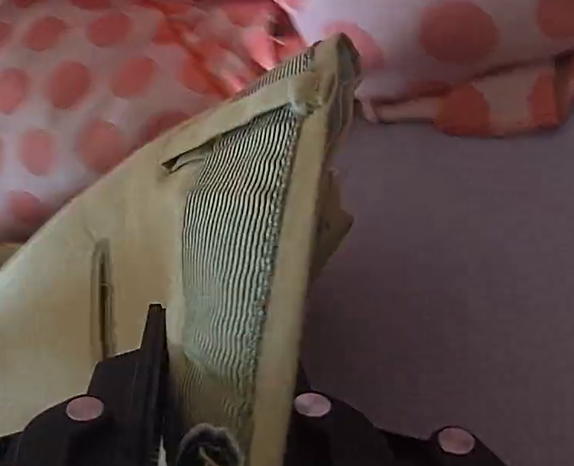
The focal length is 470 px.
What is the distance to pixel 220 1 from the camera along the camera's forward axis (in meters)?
0.257

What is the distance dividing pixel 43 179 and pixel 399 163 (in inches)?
7.38

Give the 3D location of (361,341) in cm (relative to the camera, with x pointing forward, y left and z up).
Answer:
(14.2, -2.4, -3.3)

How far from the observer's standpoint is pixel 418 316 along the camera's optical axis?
0.450 ft

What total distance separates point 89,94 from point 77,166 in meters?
0.039

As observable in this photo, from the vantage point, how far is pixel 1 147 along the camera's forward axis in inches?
9.20

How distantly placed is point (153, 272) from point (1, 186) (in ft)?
0.582

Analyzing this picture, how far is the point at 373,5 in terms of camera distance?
14.1 centimetres

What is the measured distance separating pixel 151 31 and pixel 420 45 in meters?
0.164

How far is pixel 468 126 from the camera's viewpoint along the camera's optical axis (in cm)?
16.1

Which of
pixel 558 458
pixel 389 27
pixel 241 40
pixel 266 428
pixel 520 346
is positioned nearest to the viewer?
pixel 266 428

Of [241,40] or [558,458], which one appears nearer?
[558,458]

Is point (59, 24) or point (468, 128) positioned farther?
point (59, 24)

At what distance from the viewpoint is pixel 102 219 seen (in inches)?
5.82

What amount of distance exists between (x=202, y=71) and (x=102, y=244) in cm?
12.3

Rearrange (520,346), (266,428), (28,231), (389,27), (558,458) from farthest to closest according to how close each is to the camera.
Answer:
(28,231), (389,27), (520,346), (558,458), (266,428)

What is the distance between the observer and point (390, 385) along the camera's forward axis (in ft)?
0.424

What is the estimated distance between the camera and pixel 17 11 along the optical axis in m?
0.228

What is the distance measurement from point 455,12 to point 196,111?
0.138 metres

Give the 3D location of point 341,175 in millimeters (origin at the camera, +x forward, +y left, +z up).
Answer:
(185, -22, 22)

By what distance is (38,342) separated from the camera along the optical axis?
6.17 inches

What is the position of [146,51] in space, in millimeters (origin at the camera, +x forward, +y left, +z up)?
(233, 74, 99)

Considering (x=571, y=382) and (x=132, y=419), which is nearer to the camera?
(x=132, y=419)
